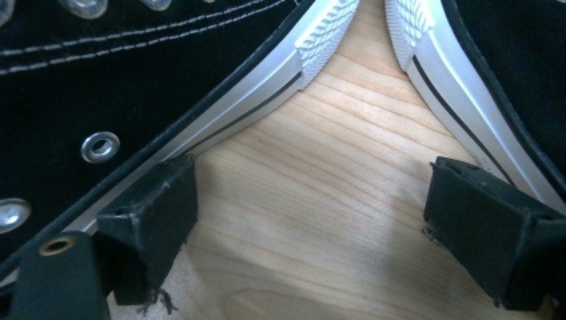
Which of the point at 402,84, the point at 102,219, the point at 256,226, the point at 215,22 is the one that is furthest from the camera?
the point at 402,84

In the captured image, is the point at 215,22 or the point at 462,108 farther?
the point at 462,108

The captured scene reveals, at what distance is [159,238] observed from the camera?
6.6 centimetres

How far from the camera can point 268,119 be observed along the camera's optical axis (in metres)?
0.120

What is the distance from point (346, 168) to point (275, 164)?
27 millimetres

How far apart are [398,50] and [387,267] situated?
92 mm

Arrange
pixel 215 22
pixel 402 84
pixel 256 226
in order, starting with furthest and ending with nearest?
pixel 402 84
pixel 256 226
pixel 215 22

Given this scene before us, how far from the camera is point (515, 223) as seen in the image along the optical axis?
0.060 m

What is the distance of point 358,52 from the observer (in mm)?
139

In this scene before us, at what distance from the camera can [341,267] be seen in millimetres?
94

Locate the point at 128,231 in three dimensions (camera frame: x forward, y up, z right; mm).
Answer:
(58, -15, -31)

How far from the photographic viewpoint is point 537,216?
58mm

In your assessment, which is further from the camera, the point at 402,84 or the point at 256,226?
the point at 402,84

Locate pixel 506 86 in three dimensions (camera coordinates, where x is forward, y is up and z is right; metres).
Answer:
(0.086, 0.022, 0.067)

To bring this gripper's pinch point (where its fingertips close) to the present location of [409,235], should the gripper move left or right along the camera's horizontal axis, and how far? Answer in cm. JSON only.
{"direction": "right", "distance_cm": 3.4}

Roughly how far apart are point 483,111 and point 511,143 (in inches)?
0.53

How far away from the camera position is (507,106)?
0.086 metres

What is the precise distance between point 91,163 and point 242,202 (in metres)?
0.049

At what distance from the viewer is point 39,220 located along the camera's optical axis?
6.2 cm

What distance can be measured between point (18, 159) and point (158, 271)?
1.41 inches

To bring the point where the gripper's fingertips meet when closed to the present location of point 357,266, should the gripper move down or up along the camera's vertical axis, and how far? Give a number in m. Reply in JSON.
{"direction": "down", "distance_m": 0.028}

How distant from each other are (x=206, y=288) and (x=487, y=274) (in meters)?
0.077

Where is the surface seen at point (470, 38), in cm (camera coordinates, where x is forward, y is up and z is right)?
(9.5, 4.0, 6.2)

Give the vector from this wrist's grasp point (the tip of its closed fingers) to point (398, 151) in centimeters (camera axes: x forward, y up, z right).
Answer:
(0.1, 1.0, 3.7)

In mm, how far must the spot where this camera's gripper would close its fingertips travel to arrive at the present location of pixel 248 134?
28

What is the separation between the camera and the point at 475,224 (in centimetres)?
7.1

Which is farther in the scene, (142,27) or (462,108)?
(462,108)
